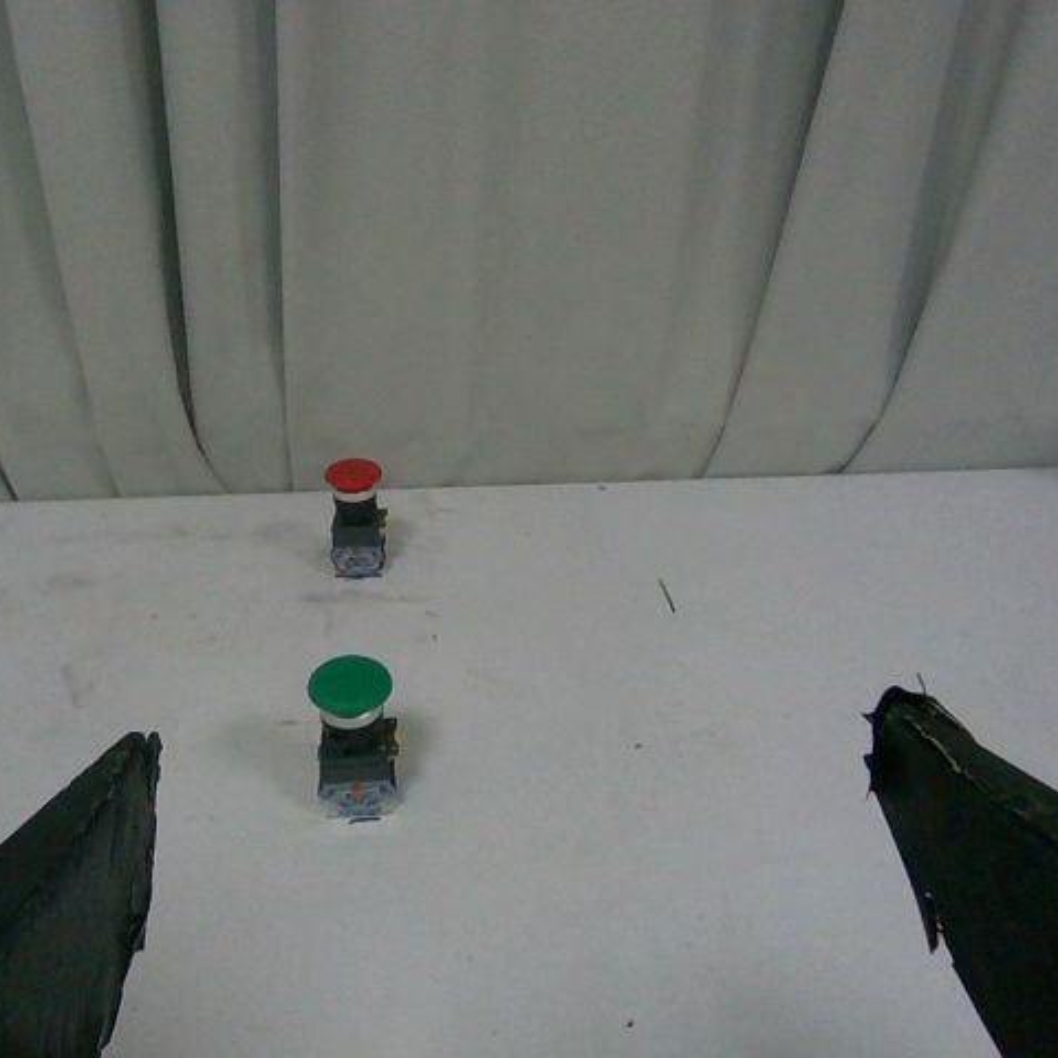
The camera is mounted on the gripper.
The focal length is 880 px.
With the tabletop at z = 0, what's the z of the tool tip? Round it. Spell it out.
twenty-six centimetres

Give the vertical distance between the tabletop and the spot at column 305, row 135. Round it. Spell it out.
twenty-seven centimetres

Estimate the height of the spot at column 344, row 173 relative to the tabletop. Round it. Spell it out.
twenty-five centimetres

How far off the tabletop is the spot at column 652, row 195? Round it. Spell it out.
twenty-three centimetres

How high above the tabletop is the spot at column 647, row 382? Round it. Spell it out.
nine centimetres

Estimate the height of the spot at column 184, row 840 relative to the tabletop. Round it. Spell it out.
zero centimetres

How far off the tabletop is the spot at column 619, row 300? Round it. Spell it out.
sixteen centimetres

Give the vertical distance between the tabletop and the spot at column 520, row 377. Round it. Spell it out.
ten centimetres

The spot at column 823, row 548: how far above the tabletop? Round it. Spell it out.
zero centimetres

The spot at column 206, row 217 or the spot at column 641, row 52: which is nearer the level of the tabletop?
the spot at column 206, row 217

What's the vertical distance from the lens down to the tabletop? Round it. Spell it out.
thirty-three centimetres

